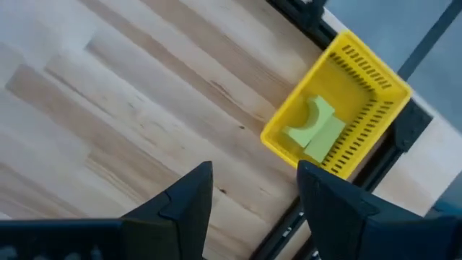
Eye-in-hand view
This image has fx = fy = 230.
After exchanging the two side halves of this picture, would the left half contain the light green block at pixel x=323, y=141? yes
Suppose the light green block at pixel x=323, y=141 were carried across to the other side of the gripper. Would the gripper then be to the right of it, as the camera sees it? yes
